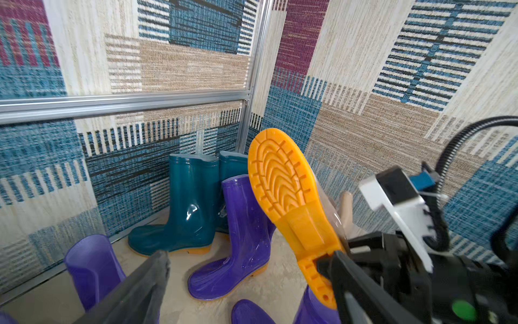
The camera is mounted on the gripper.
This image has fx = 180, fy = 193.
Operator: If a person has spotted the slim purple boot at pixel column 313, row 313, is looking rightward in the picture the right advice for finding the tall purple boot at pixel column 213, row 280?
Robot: no
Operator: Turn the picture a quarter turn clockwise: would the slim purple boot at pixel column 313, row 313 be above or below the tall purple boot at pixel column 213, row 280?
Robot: below
